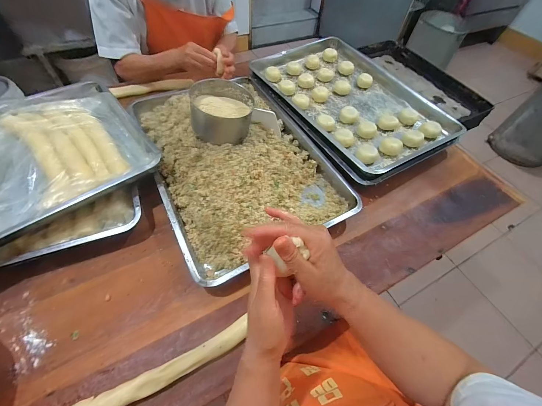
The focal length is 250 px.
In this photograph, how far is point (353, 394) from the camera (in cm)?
34.8

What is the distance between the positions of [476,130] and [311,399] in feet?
8.21

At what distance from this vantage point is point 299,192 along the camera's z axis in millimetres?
607

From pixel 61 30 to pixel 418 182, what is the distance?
181.1 cm

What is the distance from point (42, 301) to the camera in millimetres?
453

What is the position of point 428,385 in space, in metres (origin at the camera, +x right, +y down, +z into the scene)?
(0.182, 0.211, 0.284)

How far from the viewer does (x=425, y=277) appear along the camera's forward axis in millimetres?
1387

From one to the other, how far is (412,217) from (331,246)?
1.450 feet

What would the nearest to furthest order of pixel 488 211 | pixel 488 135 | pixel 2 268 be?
1. pixel 2 268
2. pixel 488 211
3. pixel 488 135

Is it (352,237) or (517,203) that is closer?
(352,237)

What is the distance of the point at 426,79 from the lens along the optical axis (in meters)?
1.14

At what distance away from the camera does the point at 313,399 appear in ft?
1.17

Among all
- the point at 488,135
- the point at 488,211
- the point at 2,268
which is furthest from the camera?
the point at 488,135

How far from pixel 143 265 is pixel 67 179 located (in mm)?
233

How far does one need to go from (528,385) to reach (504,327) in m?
0.21

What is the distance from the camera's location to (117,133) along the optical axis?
1.999 ft

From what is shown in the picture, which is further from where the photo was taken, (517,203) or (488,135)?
(488,135)

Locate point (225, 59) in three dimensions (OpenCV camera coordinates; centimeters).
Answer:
(-12.3, -39.2, 66.9)

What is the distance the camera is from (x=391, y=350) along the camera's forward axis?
0.28 meters

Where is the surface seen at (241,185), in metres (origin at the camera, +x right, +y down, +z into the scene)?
(-0.064, -0.037, 0.522)

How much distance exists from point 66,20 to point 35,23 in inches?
5.33

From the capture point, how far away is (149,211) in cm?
55.7
